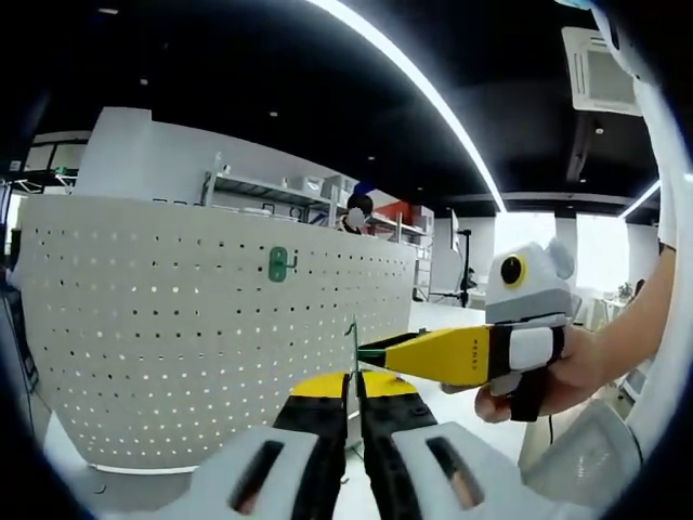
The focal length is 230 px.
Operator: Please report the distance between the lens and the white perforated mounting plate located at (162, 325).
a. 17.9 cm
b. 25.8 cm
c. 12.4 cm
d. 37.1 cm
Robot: a
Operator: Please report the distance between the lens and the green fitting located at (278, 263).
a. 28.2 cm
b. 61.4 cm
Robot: a
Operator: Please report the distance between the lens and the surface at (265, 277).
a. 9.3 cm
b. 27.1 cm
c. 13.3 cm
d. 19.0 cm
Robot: b
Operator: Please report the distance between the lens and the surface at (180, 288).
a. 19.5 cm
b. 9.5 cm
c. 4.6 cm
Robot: a
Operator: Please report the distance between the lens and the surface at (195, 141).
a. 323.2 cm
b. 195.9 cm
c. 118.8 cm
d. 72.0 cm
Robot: b
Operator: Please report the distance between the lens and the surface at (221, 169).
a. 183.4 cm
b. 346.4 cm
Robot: a
